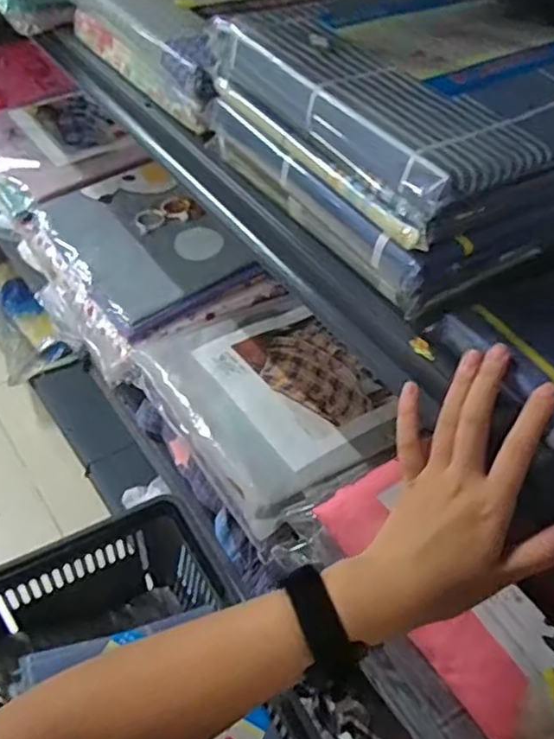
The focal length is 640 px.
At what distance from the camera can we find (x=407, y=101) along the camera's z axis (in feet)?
1.401

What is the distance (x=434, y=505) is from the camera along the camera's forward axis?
36.4 cm

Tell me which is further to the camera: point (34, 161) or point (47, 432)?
point (47, 432)

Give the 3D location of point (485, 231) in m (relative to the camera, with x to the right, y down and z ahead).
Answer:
(0.138, -0.091, 0.425)

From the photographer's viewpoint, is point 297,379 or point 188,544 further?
point 188,544

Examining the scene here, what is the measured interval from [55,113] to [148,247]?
0.501 meters

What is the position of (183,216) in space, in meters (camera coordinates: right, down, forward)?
(-0.140, -0.229, 0.971)

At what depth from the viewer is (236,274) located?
904mm

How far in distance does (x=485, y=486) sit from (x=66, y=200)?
33.11 inches

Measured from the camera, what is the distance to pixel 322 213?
1.532ft

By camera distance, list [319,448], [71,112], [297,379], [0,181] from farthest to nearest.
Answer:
[71,112] → [0,181] → [297,379] → [319,448]

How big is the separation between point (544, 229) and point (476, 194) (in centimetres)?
11.3

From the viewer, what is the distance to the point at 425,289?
0.424 metres

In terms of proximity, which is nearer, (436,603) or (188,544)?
(436,603)

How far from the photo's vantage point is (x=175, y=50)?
1.826 feet

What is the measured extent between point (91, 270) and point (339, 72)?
1.827 feet

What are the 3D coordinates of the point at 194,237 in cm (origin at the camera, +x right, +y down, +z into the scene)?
(-12.1, -19.1, 93.9)

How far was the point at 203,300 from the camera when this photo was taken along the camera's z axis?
2.898 ft

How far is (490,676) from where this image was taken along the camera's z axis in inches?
17.31

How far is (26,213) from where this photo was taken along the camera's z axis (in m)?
1.021

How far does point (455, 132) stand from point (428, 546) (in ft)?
0.833

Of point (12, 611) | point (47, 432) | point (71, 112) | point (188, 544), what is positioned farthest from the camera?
point (47, 432)

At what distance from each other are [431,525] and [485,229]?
198 mm
